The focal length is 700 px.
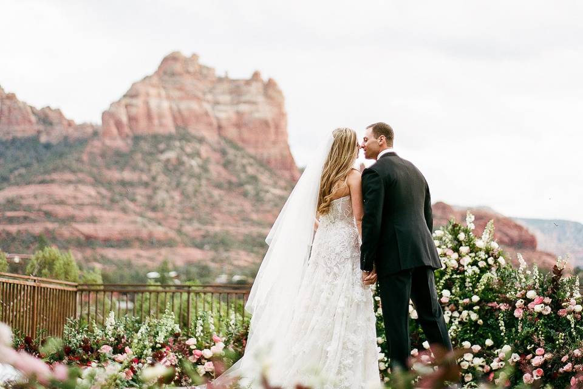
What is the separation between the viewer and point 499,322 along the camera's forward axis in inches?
202

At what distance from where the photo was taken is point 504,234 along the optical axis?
57.0 meters

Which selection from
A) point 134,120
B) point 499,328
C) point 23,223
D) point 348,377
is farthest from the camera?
point 134,120

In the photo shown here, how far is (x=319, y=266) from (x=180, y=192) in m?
55.2

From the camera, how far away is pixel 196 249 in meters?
56.8

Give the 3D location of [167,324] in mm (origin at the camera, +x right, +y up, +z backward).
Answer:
(-1232, -1298, -6996)

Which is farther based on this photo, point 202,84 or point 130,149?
point 202,84

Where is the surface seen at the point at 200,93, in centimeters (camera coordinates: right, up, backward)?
(-960, 1070, -7425)

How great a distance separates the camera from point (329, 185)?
4.41m

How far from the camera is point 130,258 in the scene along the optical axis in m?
54.0

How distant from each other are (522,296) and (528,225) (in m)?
56.0

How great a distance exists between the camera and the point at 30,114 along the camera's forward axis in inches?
2579

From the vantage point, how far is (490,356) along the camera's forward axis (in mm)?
5133

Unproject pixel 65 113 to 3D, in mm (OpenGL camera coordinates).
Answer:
(-20971, 7536, -65250)

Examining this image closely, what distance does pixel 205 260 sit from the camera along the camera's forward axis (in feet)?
181

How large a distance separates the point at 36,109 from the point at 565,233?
57446 mm

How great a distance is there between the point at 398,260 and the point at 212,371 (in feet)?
6.63

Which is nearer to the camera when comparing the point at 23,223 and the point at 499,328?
the point at 499,328

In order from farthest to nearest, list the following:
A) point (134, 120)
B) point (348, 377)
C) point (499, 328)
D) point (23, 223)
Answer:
point (134, 120), point (23, 223), point (499, 328), point (348, 377)

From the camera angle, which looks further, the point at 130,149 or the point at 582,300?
the point at 130,149

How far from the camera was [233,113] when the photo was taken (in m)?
73.0

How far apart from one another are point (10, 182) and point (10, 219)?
152 inches

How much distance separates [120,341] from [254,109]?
68.9 metres
